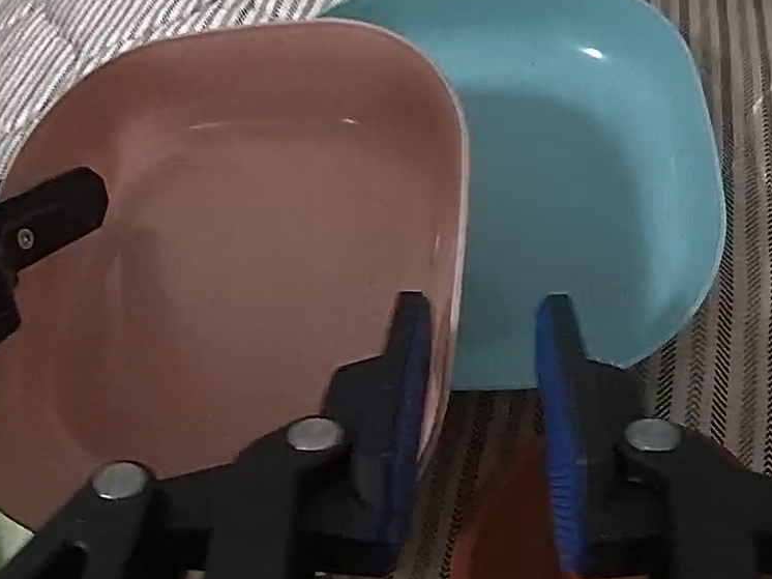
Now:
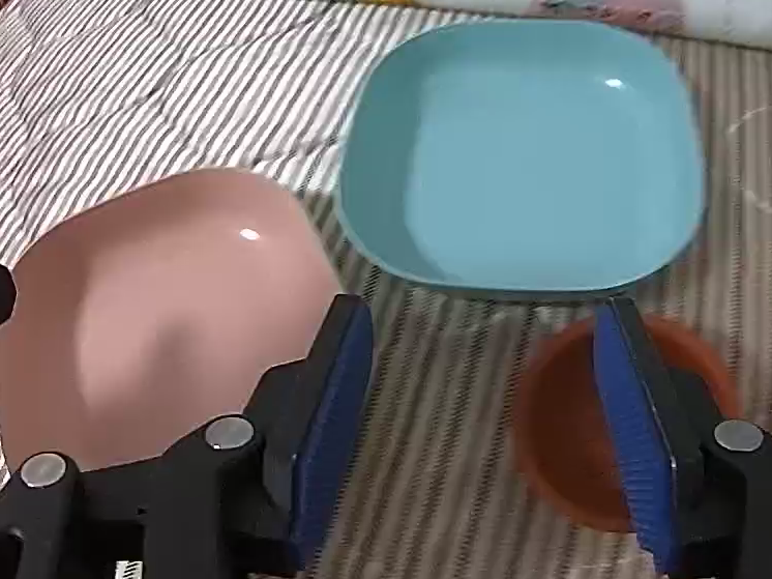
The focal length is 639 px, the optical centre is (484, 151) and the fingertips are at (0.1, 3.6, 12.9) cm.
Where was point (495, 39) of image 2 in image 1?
[437, 4]
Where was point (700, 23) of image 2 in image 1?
out of view
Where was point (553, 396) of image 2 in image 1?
[501, 545]
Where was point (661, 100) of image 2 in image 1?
[661, 72]
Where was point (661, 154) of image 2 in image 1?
[664, 145]
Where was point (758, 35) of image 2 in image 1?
out of view
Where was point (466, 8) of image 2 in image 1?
out of view
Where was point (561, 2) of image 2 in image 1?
out of view
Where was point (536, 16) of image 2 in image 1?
out of view
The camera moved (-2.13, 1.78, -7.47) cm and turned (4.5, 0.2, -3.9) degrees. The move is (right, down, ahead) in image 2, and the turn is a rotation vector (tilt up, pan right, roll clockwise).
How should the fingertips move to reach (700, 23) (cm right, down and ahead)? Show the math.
Match in image 1: out of view, so can't triangulate
Depth by eye ≈ 31.5 cm
Right of the camera ≈ 11.2 cm
Down from the camera ≈ -6.7 cm
Offset = (right, down, depth) − fingertips = (11.2, -6.7, 31.5) − (0.1, 3.6, 12.9) = (11.1, -10.3, 18.6) cm
Would closing now pinch that exact spot? no
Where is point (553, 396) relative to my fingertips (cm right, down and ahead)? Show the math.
Match in image 1: (501, 545)
Lens distortion: too large to triangulate
Depth by eye ≈ 19.4 cm
Right of the camera ≈ 2.2 cm
Down from the camera ≈ 7.9 cm
Offset = (right, down, depth) − fingertips = (2.2, 7.9, 19.4) − (0.1, 3.6, 12.9) = (2.1, 4.3, 6.5) cm
Would closing now pinch that exact spot? no
